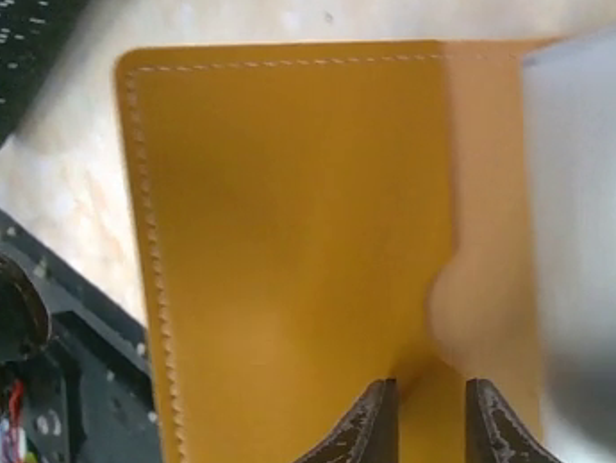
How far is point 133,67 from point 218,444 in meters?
0.069

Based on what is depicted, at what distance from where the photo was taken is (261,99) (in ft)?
0.469

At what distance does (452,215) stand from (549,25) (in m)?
0.043

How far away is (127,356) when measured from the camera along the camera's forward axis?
0.377m

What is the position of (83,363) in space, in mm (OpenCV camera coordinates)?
(-109, 66, 404)

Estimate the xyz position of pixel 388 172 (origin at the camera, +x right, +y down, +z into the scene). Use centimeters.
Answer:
(1.5, -1.1, 14.6)

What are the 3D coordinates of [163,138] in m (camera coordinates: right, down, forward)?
(-0.024, -0.016, 0.142)

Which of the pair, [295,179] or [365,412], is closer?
[365,412]

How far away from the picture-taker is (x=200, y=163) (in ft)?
0.468

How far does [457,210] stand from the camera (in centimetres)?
14.8

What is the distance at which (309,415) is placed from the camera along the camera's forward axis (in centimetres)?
14.8

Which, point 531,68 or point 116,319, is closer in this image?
point 531,68

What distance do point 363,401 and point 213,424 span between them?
3.4 centimetres

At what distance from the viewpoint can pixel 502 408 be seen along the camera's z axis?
12.0 centimetres

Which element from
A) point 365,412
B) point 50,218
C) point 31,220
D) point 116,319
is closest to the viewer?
point 365,412

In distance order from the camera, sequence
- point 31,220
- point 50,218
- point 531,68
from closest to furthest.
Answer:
point 531,68
point 50,218
point 31,220

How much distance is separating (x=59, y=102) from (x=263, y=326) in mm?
269

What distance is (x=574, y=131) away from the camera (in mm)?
128

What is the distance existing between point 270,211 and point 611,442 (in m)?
0.073

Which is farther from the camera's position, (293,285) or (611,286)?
(293,285)

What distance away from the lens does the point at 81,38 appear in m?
0.350

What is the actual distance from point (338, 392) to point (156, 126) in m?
0.058

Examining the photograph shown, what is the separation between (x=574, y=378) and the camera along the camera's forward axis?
0.437ft
